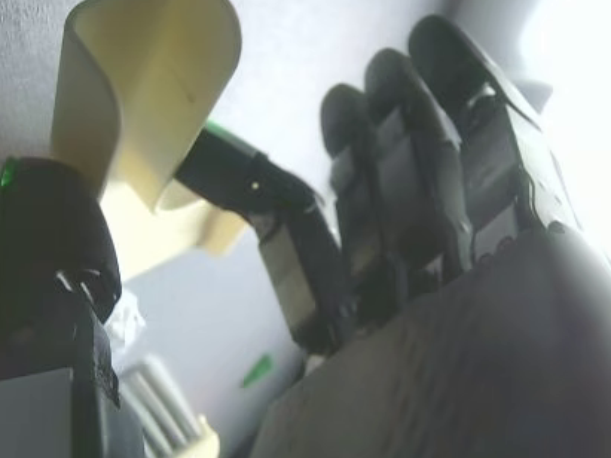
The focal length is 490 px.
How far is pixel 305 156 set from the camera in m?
0.330

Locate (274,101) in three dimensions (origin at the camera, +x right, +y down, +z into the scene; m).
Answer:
(-0.016, -0.066, 0.262)

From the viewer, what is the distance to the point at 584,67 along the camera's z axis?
31.2 cm

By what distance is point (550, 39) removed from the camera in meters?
0.318

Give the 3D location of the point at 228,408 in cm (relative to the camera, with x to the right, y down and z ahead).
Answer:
(-8.5, 20.1, 55.9)

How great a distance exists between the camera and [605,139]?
329 millimetres

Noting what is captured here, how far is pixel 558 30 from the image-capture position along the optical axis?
312 mm

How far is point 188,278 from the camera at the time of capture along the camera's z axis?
0.307 m

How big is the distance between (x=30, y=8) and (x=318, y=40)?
14.4 cm

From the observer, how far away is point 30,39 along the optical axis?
150mm

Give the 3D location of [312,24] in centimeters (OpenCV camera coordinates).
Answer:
(0.4, -10.0, 24.6)

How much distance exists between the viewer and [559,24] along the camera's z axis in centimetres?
30.9

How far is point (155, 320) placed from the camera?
30.3 cm
